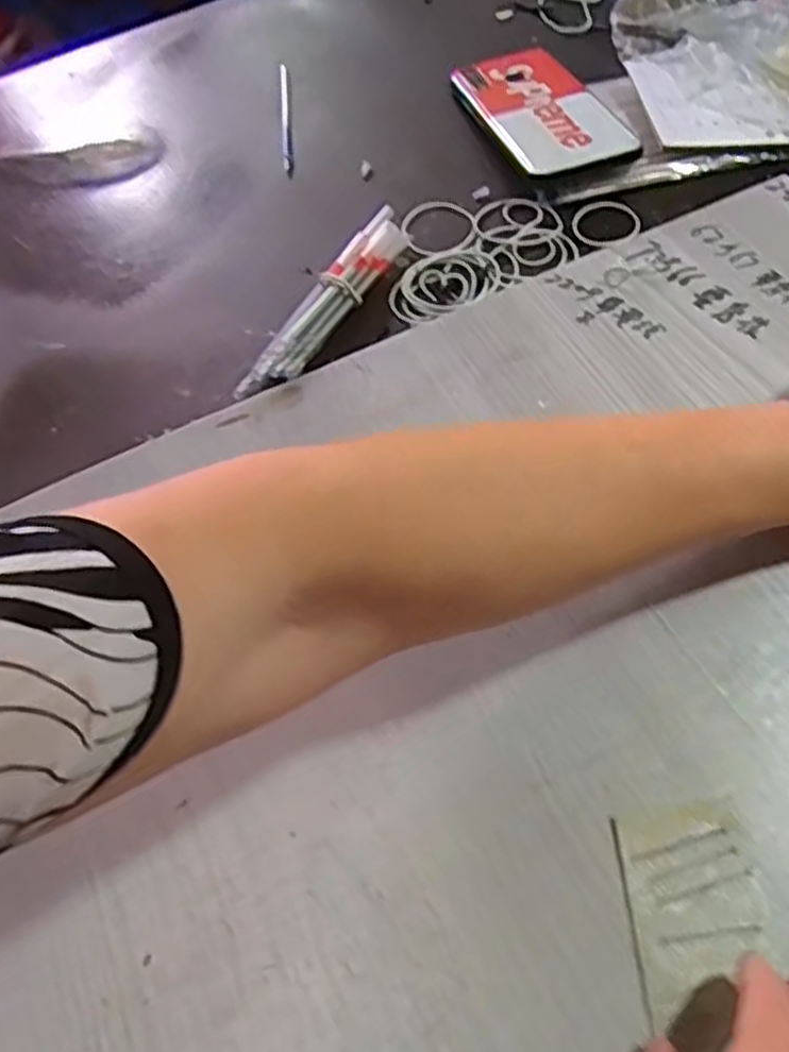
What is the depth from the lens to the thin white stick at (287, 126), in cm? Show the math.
Edge pixels: (283, 63), (289, 176)
True size parallel to the image plane ≈ 7.8 cm
Apparent size = sqrt((289 - 283)^2 + (176 - 63)^2) = 113 px
Focal length ≈ 820 px
Distance = focal length * true size / apparent size = 820 * 7.8 / 113 = 56.6 cm
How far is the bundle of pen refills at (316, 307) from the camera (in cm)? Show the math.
Edge pixels: (394, 213), (235, 399)
True size parallel to the image plane ≈ 13.6 cm
Apparent size = sqrt((394 - 235)^2 + (399 - 213)^2) = 245 px
Distance = focal length * true size / apparent size = 820 * 13.6 / 245 = 45.5 cm
